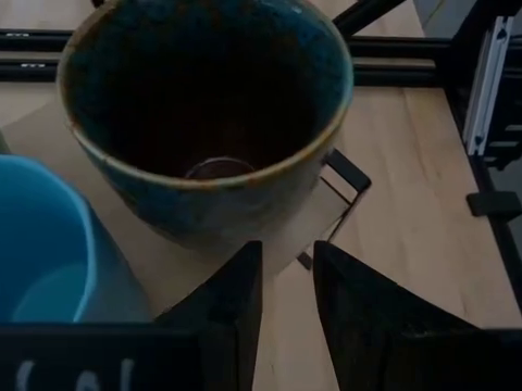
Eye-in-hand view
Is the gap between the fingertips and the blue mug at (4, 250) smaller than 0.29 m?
Yes
